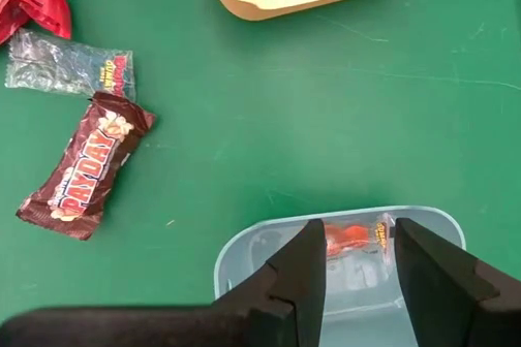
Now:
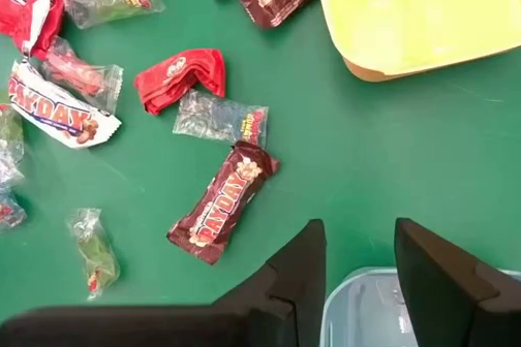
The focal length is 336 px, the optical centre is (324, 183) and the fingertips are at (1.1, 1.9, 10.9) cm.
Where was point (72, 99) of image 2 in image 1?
out of view
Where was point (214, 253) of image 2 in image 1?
[87, 227]
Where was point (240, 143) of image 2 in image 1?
[99, 95]
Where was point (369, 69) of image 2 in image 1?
out of view
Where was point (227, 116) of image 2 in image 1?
[80, 63]
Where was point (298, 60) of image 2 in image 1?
out of view
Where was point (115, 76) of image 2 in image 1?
out of view
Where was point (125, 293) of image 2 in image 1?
out of view
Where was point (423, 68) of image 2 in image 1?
[301, 1]
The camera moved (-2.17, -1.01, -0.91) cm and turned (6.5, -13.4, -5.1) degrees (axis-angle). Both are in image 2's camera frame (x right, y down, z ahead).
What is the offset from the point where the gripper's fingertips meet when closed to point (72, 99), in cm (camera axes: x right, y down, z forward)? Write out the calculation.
Same point in image 1: out of view, so can't triangulate
Depth by eye ≈ 25.6 cm
Right of the camera ≈ -19.4 cm
Down from the camera ≈ -6.4 cm
From the fingertips = (right, down, depth) − fingertips = (-19.4, -6.4, 25.6) − (1.1, 1.9, 10.9) = (-20.5, -8.3, 14.7) cm
Between the fingers? no
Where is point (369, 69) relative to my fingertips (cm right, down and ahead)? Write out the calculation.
Same point in image 1: out of view, so can't triangulate
Depth by eye ≈ 20.4 cm
Right of the camera = (x − centre x) × depth ÷ focal length = (369 − 324) × 20.4 ÷ 336 = 2.7 cm
Down from the camera = (y − centre y) × depth ÷ focal length = (69 − 183) × 20.4 ÷ 336 = -6.9 cm
From the fingertips = (right, down, depth) − fingertips = (2.7, -6.9, 20.4) − (1.1, 1.9, 10.9) = (1.6, -8.8, 9.5) cm
Between the fingers? no
